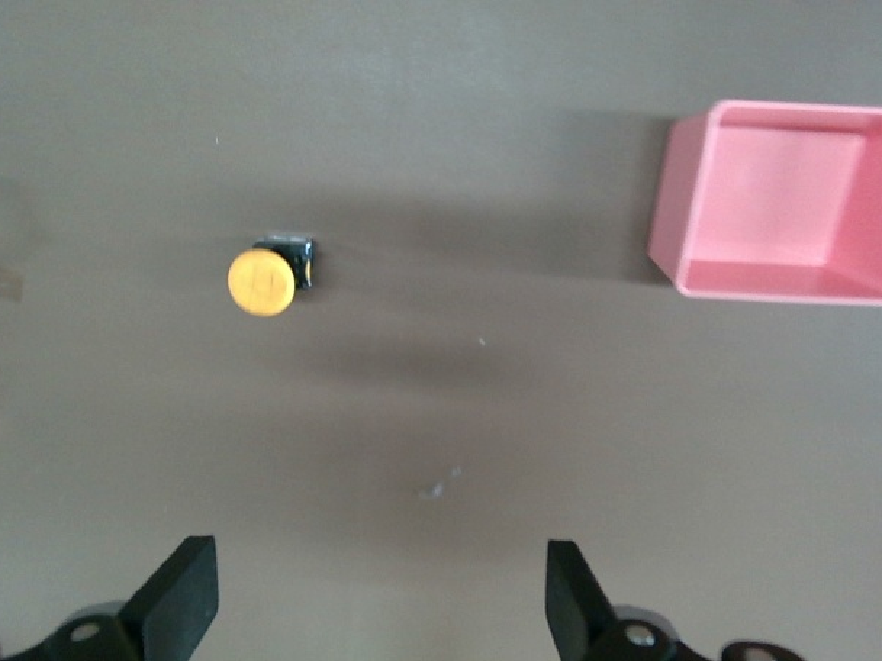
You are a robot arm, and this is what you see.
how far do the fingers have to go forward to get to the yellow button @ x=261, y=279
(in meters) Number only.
0.171
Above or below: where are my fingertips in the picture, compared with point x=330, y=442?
Below.
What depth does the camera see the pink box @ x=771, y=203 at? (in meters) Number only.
0.383
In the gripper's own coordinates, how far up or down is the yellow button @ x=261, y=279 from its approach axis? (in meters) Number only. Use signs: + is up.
0.082
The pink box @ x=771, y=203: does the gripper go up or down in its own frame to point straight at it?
up
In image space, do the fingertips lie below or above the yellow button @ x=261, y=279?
Below.
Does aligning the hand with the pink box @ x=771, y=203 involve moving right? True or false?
True.
